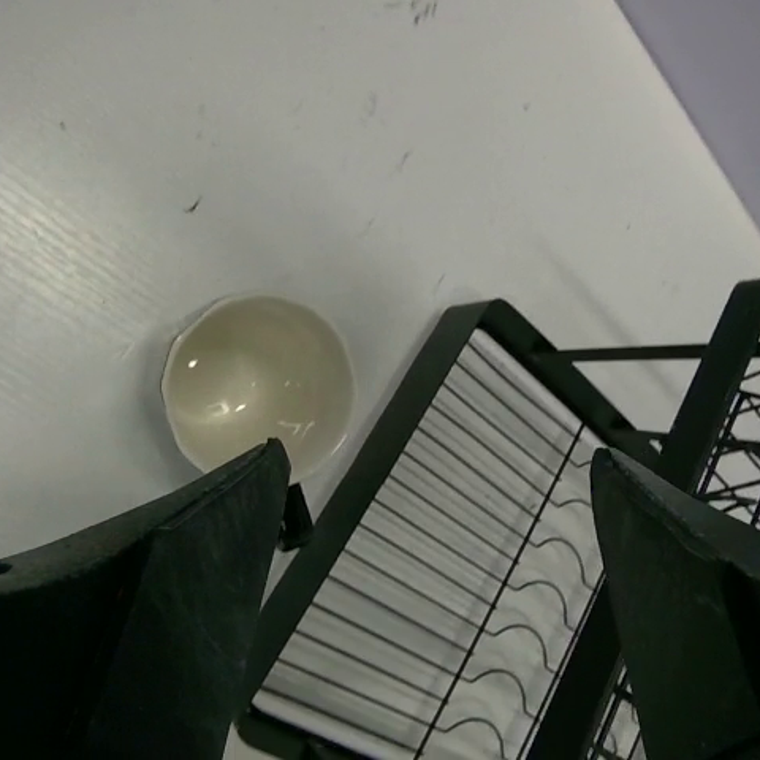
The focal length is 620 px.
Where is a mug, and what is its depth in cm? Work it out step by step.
Location: (258, 385)
Edges: (164, 377), (353, 393)
Size in pixels = √((353 - 164)² + (393 - 377)²) = 190 px
Physical size ≈ 7.8 cm
Distance from the camera = focal length · physical size / size in pixels = 620 · 7.8 / 190 = 25.5 cm
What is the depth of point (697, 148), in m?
0.60
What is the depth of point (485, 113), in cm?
45.6
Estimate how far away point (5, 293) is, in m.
0.30
